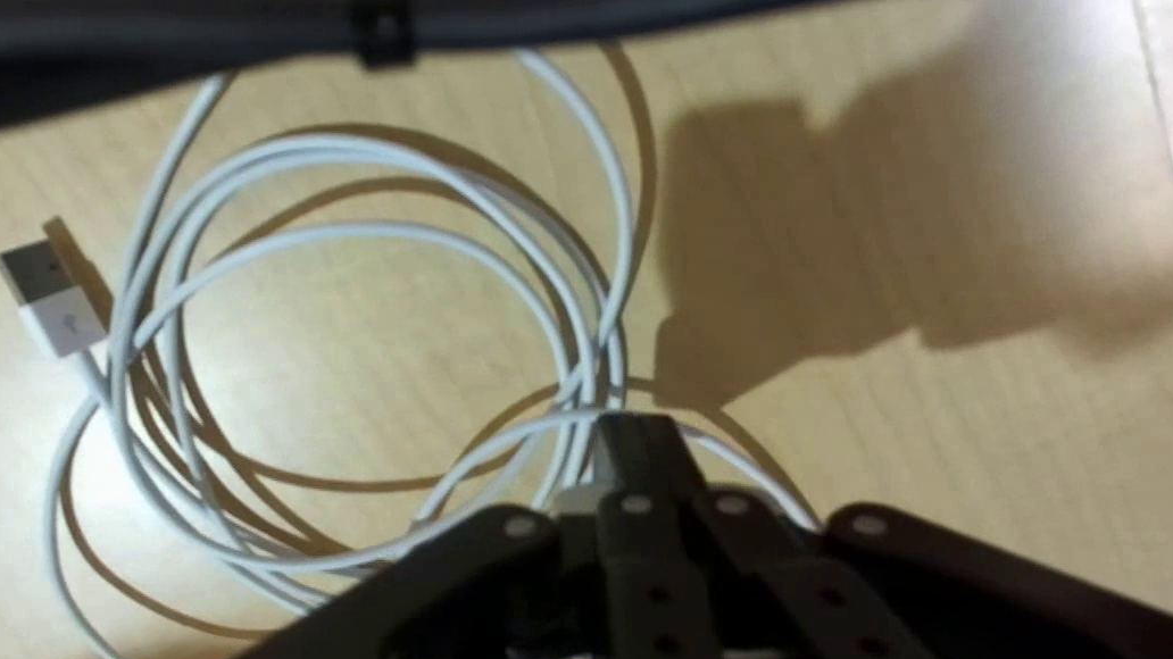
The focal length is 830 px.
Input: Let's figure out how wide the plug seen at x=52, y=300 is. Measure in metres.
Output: 0.013 m.
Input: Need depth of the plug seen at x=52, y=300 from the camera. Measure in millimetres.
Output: 186 mm.
